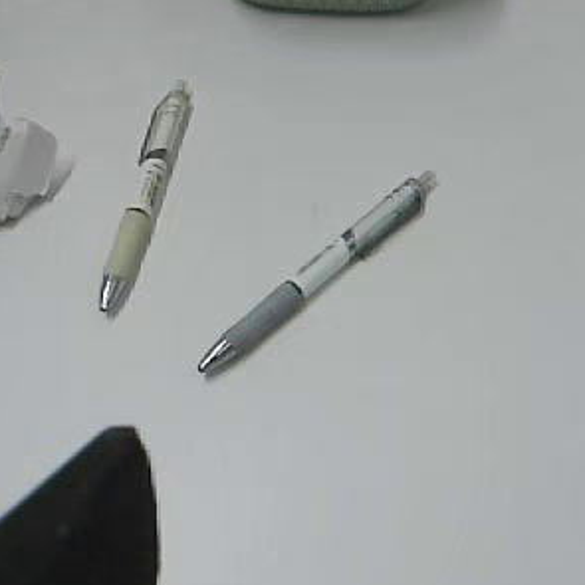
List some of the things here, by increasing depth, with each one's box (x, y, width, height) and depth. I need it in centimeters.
- gray pen: [198, 171, 238, 202]; 43.9 cm
- gray pen: [99, 81, 93, 234]; 47.3 cm

